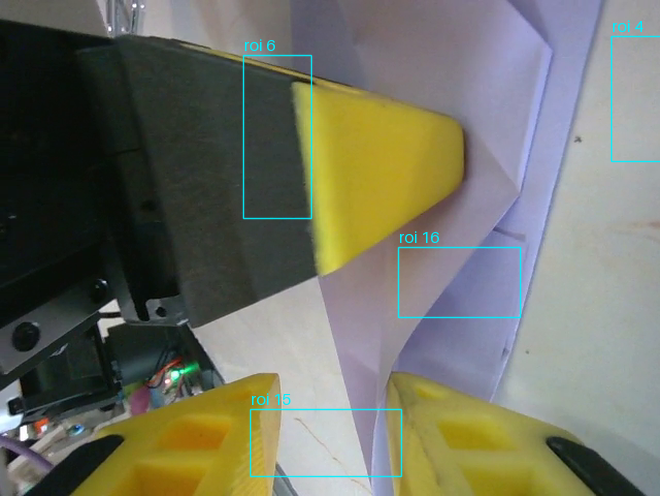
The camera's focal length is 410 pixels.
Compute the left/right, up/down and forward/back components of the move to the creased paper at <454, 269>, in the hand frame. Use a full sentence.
The gripper-frame move from the fingertips to the creased paper at <454, 269> is 3.0 centimeters to the right, 2.2 centimeters up and 2.0 centimeters forward.
